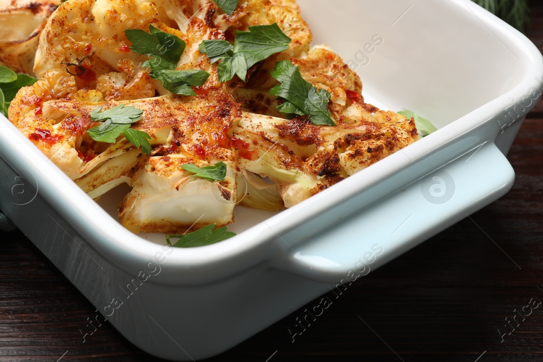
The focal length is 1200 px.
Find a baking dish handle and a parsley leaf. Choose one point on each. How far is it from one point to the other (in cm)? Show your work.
Baking dish handle: at (404, 217), depth ≈ 45.0 cm
Parsley leaf: at (244, 50), depth ≈ 52.2 cm
Gap across the image ≈ 8.4 cm
Depth gap = 52.2 - 45.0 = 7.2 cm
Distance = √(gap across the image² + depth gap²) = √(8.4² + 7.2²) = 11.1 cm
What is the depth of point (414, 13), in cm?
55.4
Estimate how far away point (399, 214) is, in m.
0.451
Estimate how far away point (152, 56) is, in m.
0.519
